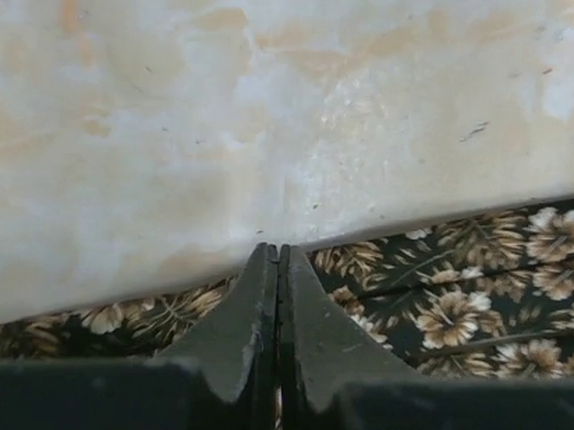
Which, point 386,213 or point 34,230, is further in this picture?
point 386,213

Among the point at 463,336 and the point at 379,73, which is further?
the point at 463,336

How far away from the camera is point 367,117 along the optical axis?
0.587 feet

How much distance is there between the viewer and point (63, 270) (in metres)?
0.170

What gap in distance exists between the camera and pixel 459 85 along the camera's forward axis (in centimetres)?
18.3

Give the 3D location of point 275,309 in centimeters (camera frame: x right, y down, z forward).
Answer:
(-0.2, 1.6, 10.6)

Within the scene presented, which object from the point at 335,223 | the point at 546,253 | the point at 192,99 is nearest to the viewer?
the point at 192,99

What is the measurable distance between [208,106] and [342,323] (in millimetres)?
88

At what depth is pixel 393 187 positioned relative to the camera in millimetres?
188

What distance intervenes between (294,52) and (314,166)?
34 mm

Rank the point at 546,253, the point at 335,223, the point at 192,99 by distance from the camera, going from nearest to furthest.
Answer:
the point at 192,99
the point at 335,223
the point at 546,253

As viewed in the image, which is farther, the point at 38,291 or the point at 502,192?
the point at 502,192

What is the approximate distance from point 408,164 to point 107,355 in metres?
0.107

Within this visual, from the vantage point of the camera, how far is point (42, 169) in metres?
0.160

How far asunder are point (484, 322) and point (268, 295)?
12.4 cm

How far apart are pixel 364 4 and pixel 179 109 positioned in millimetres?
60

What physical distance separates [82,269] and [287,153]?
6.7 centimetres

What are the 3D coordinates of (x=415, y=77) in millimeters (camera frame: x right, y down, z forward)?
(39, -42, 179)

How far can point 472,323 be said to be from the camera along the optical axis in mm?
209

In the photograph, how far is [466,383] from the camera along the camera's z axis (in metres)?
0.036

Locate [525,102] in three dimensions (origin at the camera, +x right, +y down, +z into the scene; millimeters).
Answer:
(76, -36, 191)

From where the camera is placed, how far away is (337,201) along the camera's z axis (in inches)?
7.28

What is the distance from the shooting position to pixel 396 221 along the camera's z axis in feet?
0.632
